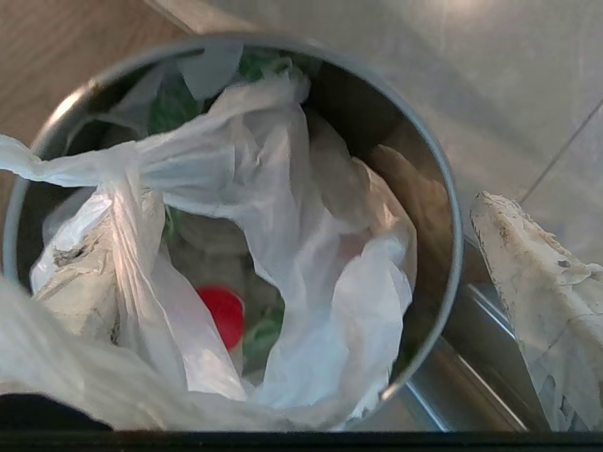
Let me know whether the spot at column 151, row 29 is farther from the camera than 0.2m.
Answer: Yes
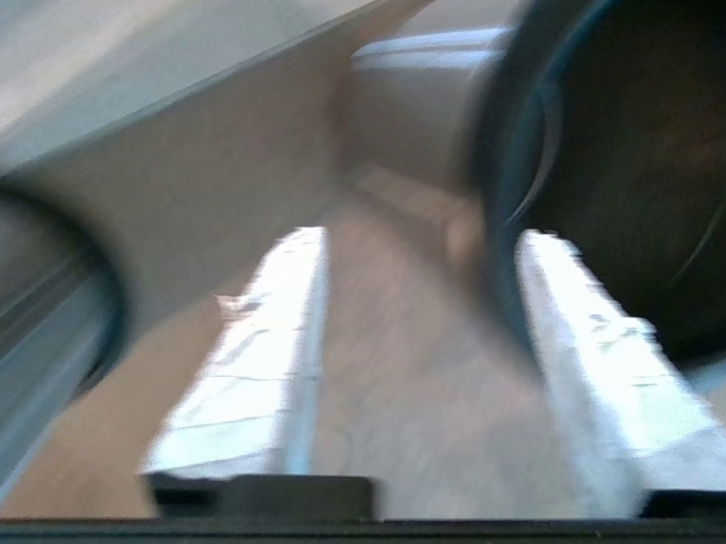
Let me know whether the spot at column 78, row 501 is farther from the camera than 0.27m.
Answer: Yes
